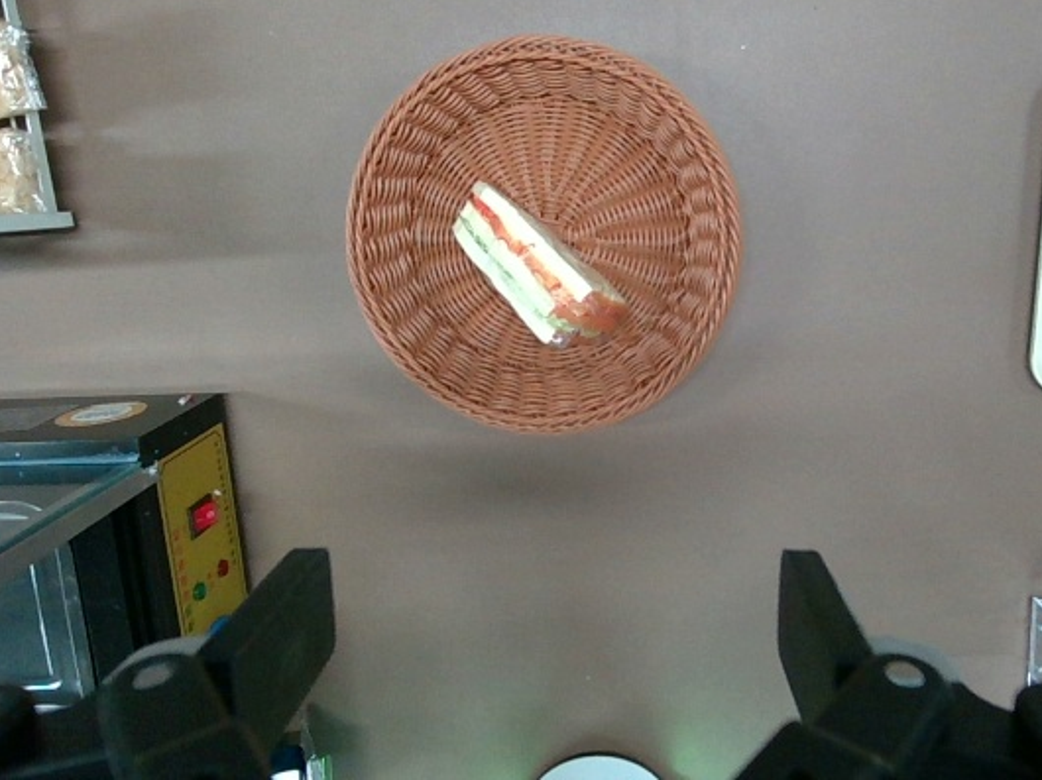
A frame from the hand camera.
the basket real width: 28.9 cm
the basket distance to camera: 59.7 cm
